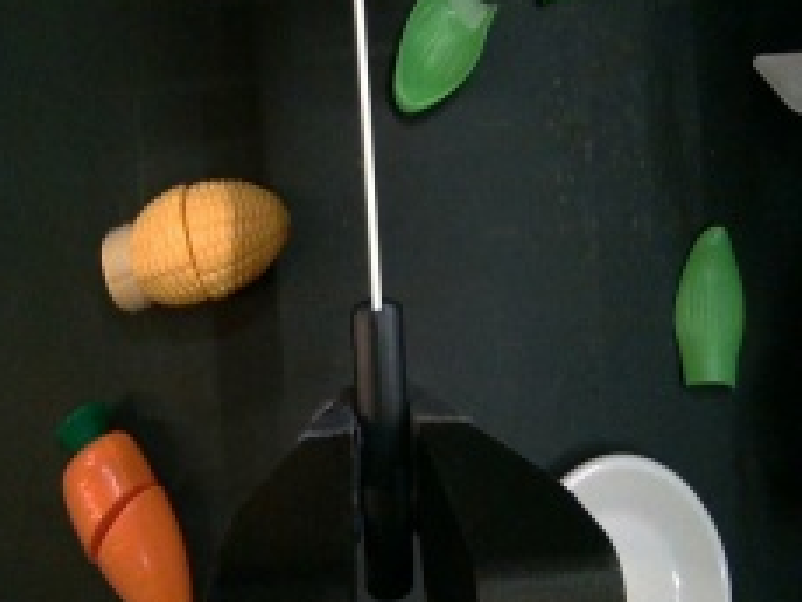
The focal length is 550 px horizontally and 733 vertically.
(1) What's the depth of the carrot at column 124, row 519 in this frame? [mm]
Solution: 217 millimetres
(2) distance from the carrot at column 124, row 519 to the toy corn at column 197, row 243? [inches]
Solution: 3.4 inches
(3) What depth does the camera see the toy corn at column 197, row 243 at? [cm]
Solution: 21.7 centimetres
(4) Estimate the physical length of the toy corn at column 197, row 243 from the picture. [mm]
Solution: 77 millimetres
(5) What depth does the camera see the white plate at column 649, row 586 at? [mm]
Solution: 248 millimetres
